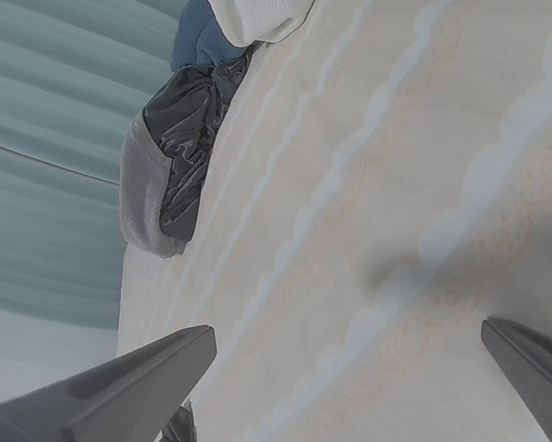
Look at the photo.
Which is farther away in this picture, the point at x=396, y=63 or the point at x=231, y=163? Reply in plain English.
Of the point at x=396, y=63 and the point at x=231, y=163, the more distant from the viewpoint is the point at x=231, y=163.

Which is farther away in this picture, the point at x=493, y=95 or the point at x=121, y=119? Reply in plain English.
Of the point at x=493, y=95 and the point at x=121, y=119, the more distant from the viewpoint is the point at x=121, y=119.

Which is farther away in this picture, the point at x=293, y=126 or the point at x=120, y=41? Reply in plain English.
Of the point at x=293, y=126 and the point at x=120, y=41, the more distant from the viewpoint is the point at x=120, y=41.

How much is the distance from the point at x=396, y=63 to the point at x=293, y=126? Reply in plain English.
The Euclidean distance from the point at x=396, y=63 to the point at x=293, y=126 measures 9.9 centimetres.

